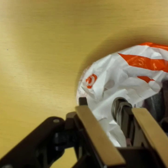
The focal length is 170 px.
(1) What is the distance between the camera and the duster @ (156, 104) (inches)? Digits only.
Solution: 14.2
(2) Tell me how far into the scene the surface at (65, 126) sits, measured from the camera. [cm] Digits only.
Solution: 11.5
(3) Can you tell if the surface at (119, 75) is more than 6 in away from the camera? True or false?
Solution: True
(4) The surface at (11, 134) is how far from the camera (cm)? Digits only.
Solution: 58.7
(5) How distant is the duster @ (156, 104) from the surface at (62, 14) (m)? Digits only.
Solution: 0.270
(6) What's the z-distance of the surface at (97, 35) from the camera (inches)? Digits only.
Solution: 14.4
